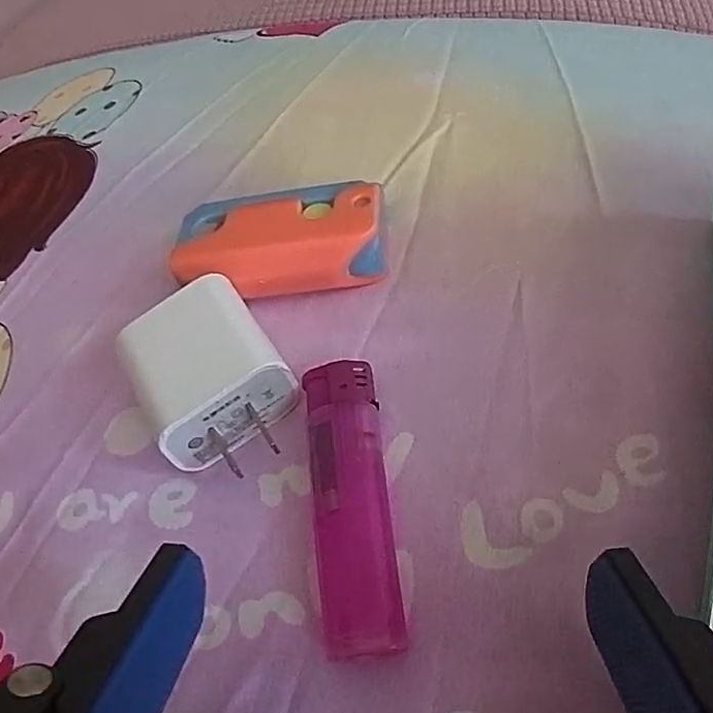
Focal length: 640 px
[request] With the photo rotated by two full turns, is the pink lighter to the right or left of the white charger?
[reply] right
[request] If a scanner read this picture from top to bottom, which of the pink lighter or the white charger would get scanned first?
[reply] the white charger
[request] Which side of the pink lighter, right or left in the camera view, faces away from the white charger?
[reply] right
